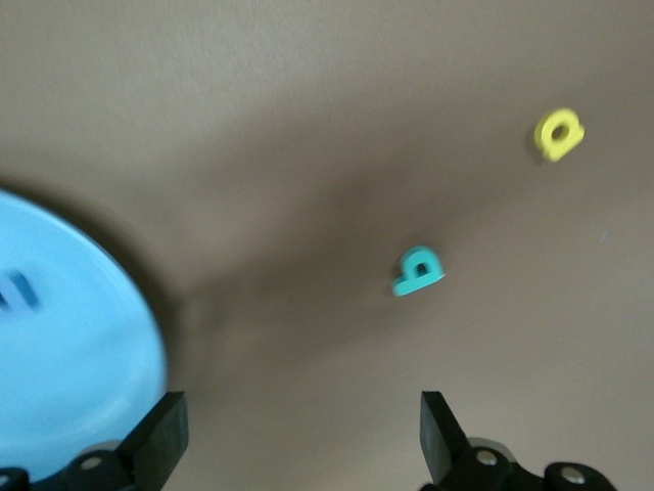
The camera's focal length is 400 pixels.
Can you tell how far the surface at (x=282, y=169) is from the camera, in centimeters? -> 22.4
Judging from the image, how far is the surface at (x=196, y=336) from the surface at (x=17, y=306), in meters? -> 0.099
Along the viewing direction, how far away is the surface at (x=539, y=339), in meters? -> 0.295
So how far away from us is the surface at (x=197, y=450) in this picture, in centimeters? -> 28.4
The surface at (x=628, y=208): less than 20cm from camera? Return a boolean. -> False
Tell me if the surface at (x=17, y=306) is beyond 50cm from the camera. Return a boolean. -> False
